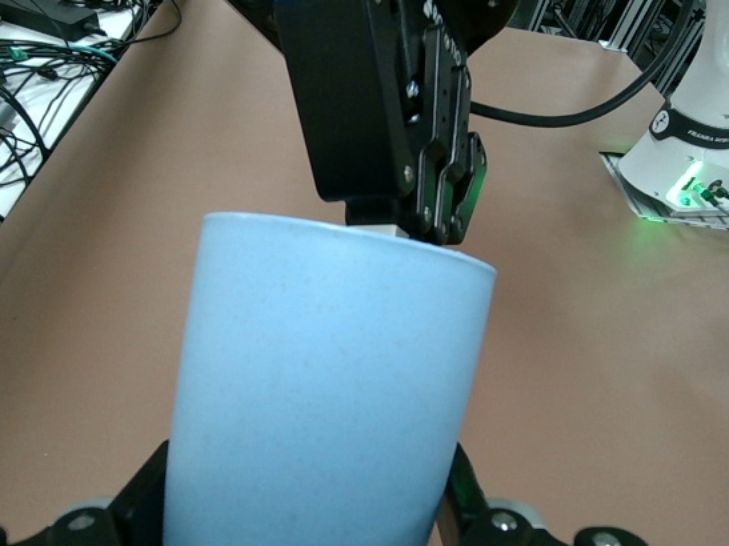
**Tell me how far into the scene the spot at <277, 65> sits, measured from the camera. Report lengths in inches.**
40.4 in

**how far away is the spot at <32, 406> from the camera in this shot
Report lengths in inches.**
18.8 in

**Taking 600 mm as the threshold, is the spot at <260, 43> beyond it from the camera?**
yes

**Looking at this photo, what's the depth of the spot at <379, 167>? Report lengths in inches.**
7.4 in

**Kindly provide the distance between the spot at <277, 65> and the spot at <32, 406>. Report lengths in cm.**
78.7 cm

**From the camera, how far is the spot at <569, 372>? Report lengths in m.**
0.622 m

